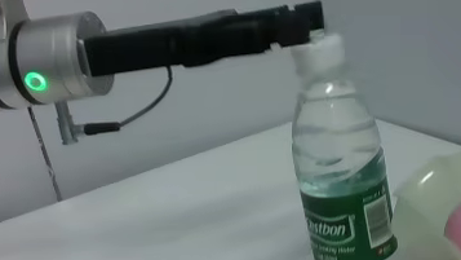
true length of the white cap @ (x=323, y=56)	3.2cm
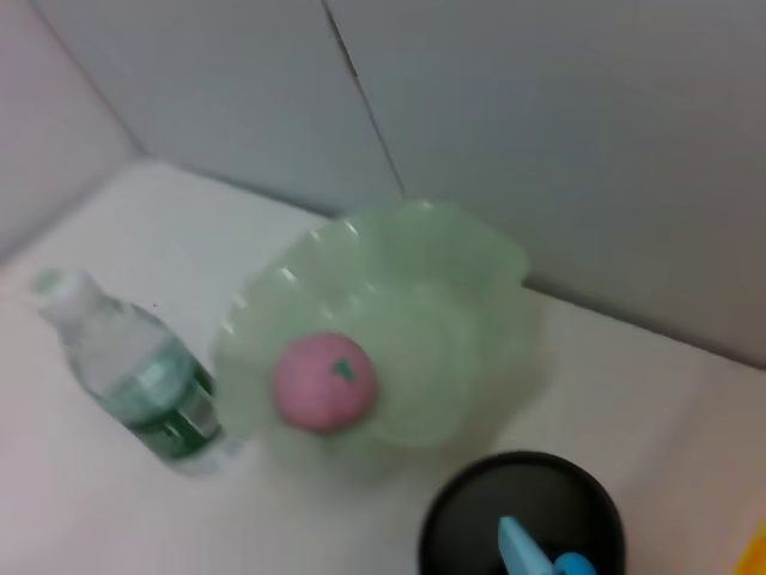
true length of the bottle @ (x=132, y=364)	15.0cm
